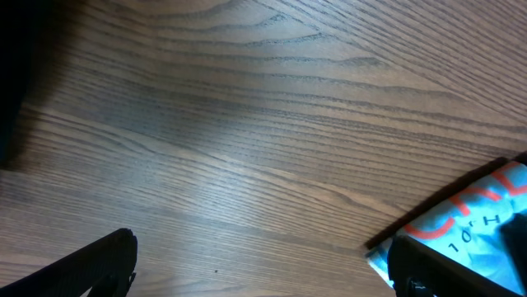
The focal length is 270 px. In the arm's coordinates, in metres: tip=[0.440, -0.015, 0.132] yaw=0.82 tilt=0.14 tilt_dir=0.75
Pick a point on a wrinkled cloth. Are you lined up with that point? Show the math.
Wrinkled cloth: pixel (456, 228)
Going straight down, the gripper lands at: (240, 114)
Gap right in the picture ≈ 0.206 m
Gap up in the picture ≈ -0.111 m
Picture right, in the arm's axes = (cos(yaw), sin(yaw)) = (cos(0.82), sin(0.82)) = (0.682, 0.731)
Picture up, in the arm's axes = (-sin(yaw), cos(yaw)) = (-0.731, 0.682)
Move = gap right × picture right + gap up × picture up = 0.206 × (0.682, 0.731) + (-0.111) × (-0.731, 0.682) = (0.222, 0.075) m
Target = tip + move = (0.440, -0.015) + (0.222, 0.075) = (0.662, 0.060) m
Distance to move = √(0.222² + 0.075²) = 0.234 m
Lined up (within 0.02 m)? 0.234 ≥ 0.02, so no
